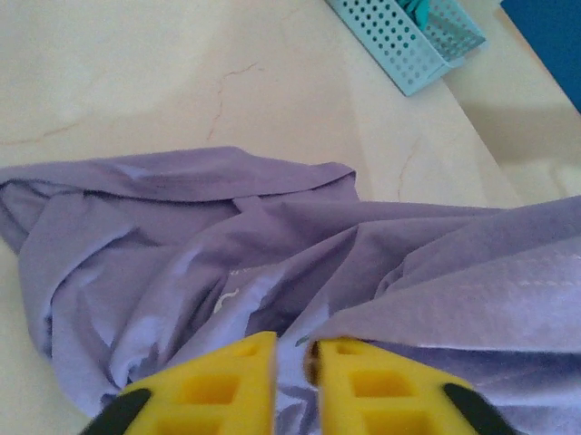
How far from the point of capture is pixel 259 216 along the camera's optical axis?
29.5 cm

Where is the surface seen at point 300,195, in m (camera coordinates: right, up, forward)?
(0.009, 0.023, 0.372)

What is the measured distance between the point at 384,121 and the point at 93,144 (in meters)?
0.39

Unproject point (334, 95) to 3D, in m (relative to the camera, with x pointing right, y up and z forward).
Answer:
(0.060, 0.168, 0.494)

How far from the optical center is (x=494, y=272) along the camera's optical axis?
91 millimetres

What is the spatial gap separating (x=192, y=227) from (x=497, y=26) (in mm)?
653

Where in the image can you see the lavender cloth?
[182,236]

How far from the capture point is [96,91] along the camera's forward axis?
327mm

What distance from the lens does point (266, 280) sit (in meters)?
0.23

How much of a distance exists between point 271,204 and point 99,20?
26.1cm

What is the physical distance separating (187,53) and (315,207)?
0.793 ft

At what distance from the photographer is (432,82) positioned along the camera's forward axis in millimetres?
648

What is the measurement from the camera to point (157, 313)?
220mm

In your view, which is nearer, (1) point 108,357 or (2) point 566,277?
(2) point 566,277

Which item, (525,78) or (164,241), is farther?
(525,78)

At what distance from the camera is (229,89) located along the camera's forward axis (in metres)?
0.41

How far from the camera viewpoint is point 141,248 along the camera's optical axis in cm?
26.4
